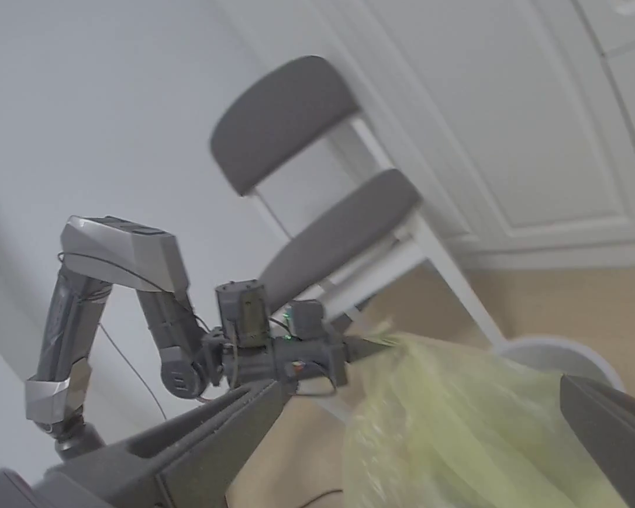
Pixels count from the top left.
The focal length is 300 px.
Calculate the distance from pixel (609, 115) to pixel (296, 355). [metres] They're about 0.570 m apart.
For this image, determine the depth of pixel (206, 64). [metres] The camera is 0.915 m from pixel (206, 64).
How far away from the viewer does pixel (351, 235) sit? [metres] Close to 0.415 m.
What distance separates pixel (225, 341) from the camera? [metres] 0.356 m from the camera.
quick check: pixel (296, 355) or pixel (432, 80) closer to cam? It's pixel (296, 355).
